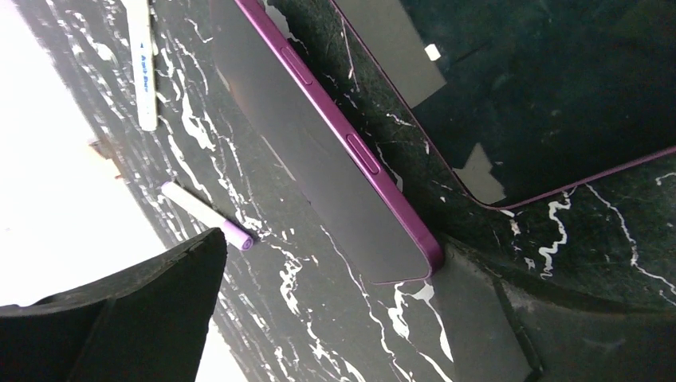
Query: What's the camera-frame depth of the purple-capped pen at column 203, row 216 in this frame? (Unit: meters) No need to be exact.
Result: I'd say 0.30m.
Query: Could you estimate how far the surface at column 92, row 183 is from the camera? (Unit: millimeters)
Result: Somewhere near 454mm.
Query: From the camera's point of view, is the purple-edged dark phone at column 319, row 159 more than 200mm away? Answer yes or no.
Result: No.
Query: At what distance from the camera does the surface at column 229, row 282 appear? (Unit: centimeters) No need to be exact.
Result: The surface at column 229, row 282 sits about 35cm away.
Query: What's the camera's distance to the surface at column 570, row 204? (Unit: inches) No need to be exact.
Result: Depth: 4in.
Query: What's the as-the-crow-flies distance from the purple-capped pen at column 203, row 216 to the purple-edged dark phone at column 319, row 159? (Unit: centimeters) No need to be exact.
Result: Around 19cm, point to point.
